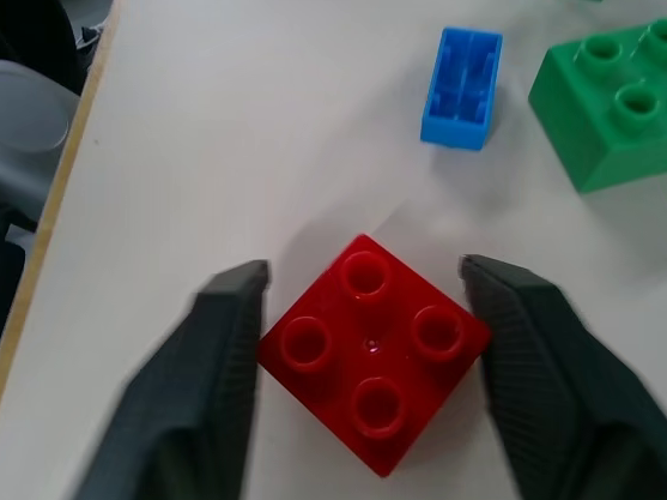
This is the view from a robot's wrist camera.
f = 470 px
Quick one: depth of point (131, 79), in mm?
147mm or so.

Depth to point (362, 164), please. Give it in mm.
Point (362, 164) sits about 125mm away.

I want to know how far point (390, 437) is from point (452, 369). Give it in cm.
Approximately 1.5cm.

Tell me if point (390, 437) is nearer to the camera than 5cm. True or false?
False

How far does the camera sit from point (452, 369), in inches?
Point (452, 369) sits about 3.2in away.

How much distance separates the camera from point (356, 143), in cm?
Approximately 12.8cm.

